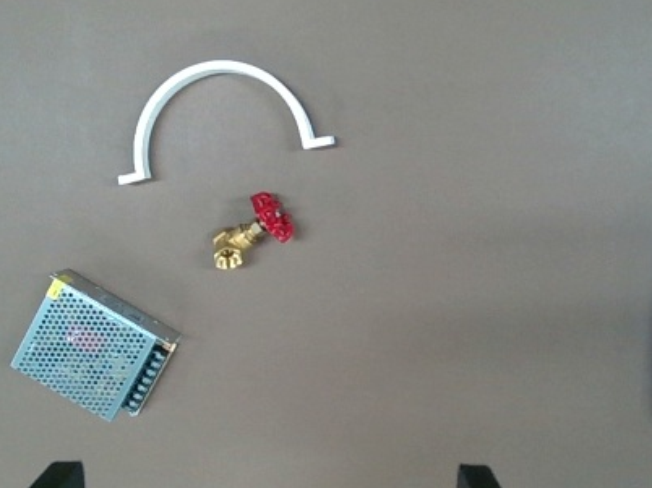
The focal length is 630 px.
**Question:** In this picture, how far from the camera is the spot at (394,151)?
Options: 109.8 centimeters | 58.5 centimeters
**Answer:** 58.5 centimeters

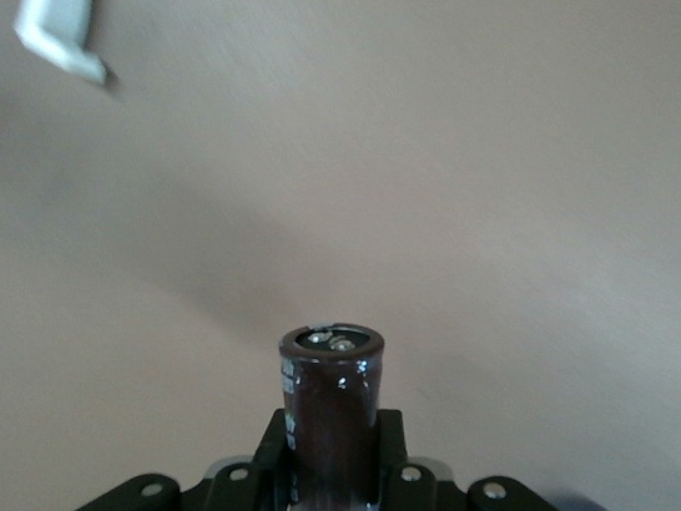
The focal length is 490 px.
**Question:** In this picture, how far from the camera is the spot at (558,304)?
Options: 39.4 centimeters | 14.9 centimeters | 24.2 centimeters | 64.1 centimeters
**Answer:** 24.2 centimeters

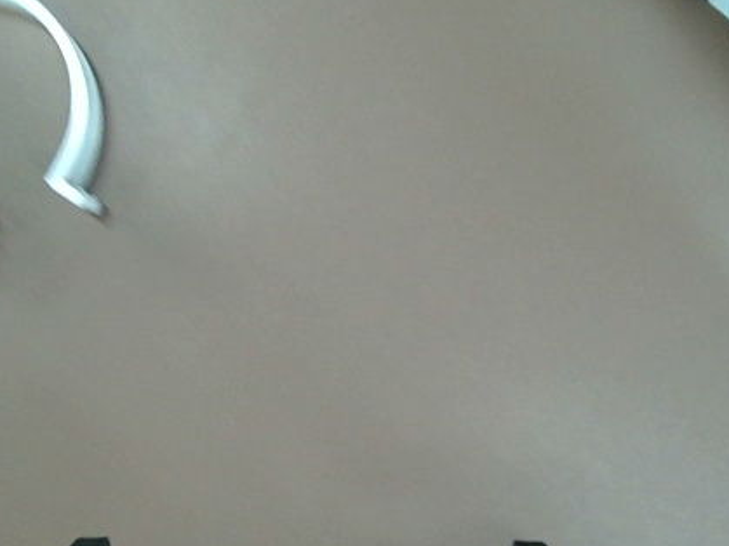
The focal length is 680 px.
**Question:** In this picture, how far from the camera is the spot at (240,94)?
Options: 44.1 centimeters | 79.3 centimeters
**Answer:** 44.1 centimeters

